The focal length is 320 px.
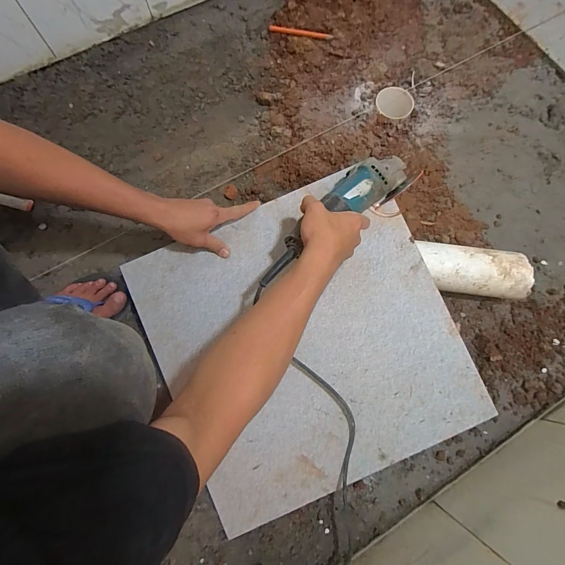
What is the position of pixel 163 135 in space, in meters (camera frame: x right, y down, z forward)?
(-0.277, -0.342, 0.741)

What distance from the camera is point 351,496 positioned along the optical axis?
0.55 meters

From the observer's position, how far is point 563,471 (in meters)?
0.44

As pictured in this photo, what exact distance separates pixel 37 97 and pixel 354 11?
826 millimetres

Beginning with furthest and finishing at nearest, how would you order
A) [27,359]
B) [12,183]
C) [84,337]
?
[12,183]
[84,337]
[27,359]

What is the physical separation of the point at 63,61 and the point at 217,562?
3.639ft

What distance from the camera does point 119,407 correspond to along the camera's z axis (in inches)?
8.15

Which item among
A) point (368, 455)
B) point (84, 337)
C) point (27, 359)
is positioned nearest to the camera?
point (27, 359)

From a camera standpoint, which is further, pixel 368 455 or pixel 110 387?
pixel 368 455

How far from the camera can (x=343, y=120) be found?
75.8 cm

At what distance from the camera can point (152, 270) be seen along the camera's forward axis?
22.23 inches

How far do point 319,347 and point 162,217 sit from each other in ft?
1.08

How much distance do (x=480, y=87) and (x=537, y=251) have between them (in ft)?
1.42

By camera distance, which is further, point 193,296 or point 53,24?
point 53,24

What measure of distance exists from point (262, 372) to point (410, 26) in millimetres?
983

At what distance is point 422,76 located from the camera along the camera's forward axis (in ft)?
2.62

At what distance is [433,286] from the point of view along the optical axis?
22.13 inches

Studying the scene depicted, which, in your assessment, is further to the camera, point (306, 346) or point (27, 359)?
point (306, 346)

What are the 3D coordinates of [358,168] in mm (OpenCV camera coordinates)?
(122, -182, 511)

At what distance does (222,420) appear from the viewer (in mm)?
296

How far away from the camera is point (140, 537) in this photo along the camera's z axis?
0.19 metres

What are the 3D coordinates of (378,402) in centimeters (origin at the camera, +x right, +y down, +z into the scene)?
(16.3, 20.5, 54.4)

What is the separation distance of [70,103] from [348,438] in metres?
0.95
